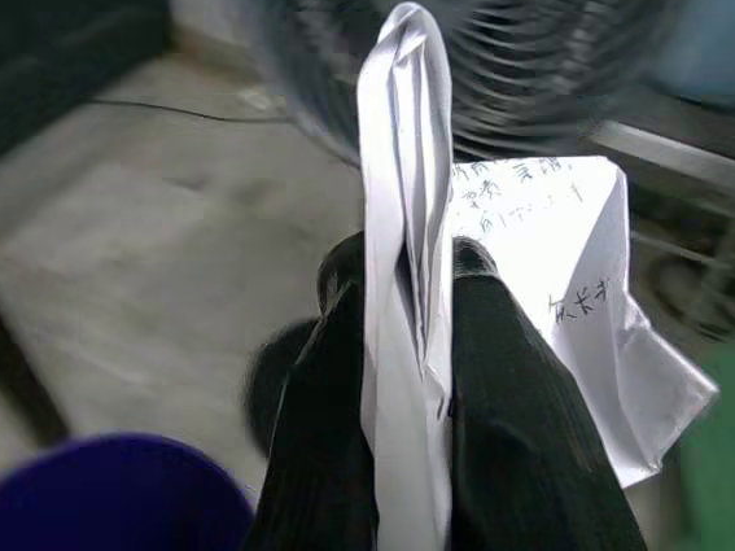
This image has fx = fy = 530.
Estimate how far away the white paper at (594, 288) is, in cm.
12.3
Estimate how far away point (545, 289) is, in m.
0.125
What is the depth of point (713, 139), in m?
0.832
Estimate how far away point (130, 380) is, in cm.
81.7
